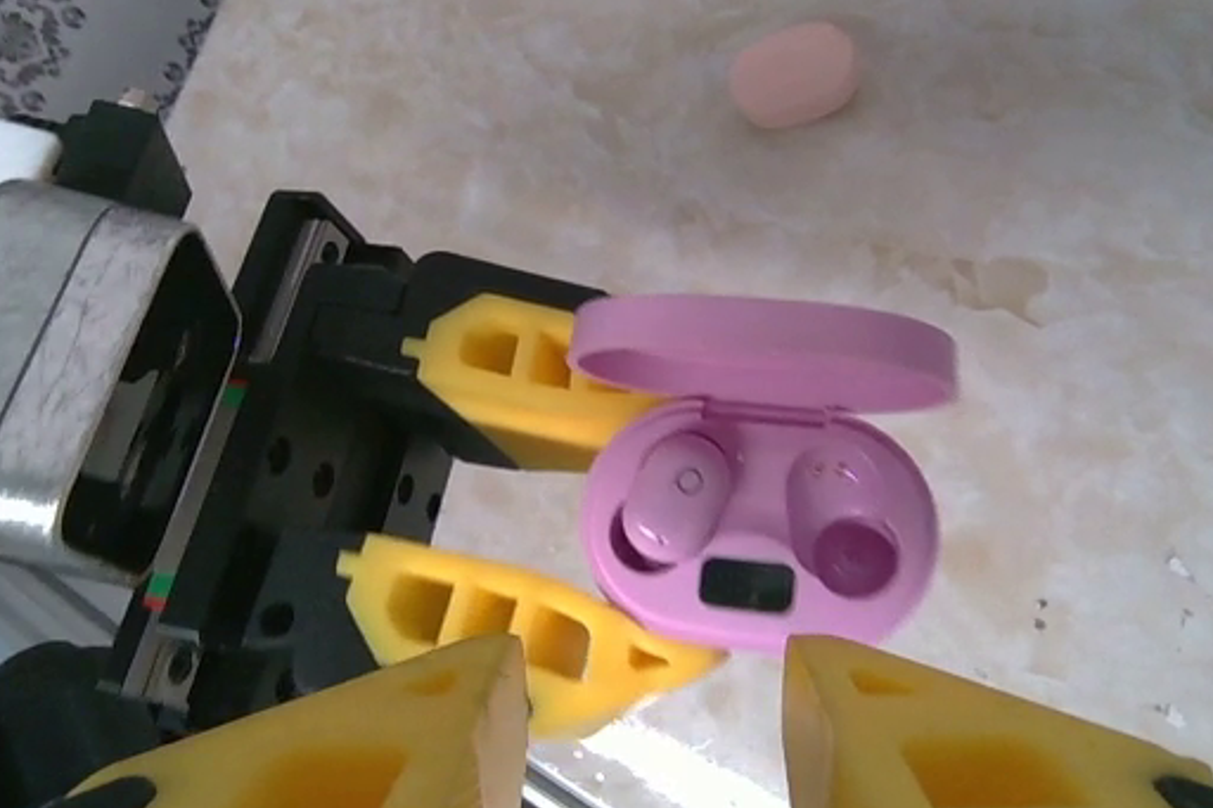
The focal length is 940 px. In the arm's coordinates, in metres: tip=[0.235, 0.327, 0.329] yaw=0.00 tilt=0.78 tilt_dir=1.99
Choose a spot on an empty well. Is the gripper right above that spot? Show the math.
Empty well: at (854, 553)
Where the gripper would land: (942, 587)
Offset right in the image ≈ 0.009 m, after correcting for the viewing angle (in raw pixels, the point is left of the landing spot)
Offset up in the image ≈ 0.013 m
Image right, in the arm's axes = (cos(yaw), sin(yaw)) = (cos(0.00), sin(0.00)) = (1.000, 0.000)
Image up, in the arm's axes = (-sin(yaw), cos(yaw)) = (0.000, 1.000)
Move = offset right × image right + offset up × image up = 0.009 × (1.000, 0.000) + 0.013 × (0.000, 1.000) = (0.009, 0.013) m
New position = tip + move = (0.235, 0.327) + (0.009, 0.013) = (0.244, 0.340) m
Length of the move = √(0.009² + 0.013²) = 0.016 m
Lined up (within 0.02 m)? 0.016 < 0.02, so yes
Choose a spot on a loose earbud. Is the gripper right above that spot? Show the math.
Loose earbud: at (794, 77)
Where the gripper would land: (942, 587)
Offset right in the image ≈ -0.044 m
Offset up in the image ≈ 0.225 m
Image right, in the arm's axes = (cos(yaw), sin(yaw)) = (cos(0.00), sin(0.00)) = (1.000, 0.000)
Image up, in the arm's axes = (-sin(yaw), cos(yaw)) = (0.000, 1.000)
Move = offset right × image right + offset up × image up = -0.044 × (1.000, 0.000) + 0.225 × (0.000, 1.000) = (-0.044, 0.225) m
New position = tip + move = (0.235, 0.327) + (-0.044, 0.225) = (0.191, 0.552) m
Length of the move = √((-0.044)² + 0.225²) = 0.229 m
Lined up (within 0.02 m)? 0.229 ≥ 0.02, so no
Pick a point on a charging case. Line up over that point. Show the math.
Charging case: at (756, 354)
Where the gripper would land: (942, 587)
Offset right in the image ≈ 0.003 m
Offset up in the image ≈ 0.040 m
Image right, in the arm's axes = (cos(yaw), sin(yaw)) = (cos(0.00), sin(0.00)) = (1.000, 0.000)
Image up, in the arm's axes = (-sin(yaw), cos(yaw)) = (0.000, 1.000)
Move = offset right × image right + offset up × image up = 0.003 × (1.000, 0.000) + 0.040 × (0.000, 1.000) = (0.003, 0.040) m
New position = tip + move = (0.235, 0.327) + (0.003, 0.040) = (0.238, 0.367) m
Length of the move = √(0.003² + 0.040²) = 0.040 m
Lined up to begin with (within 0.02 m)? 0.040 ≥ 0.02, so no
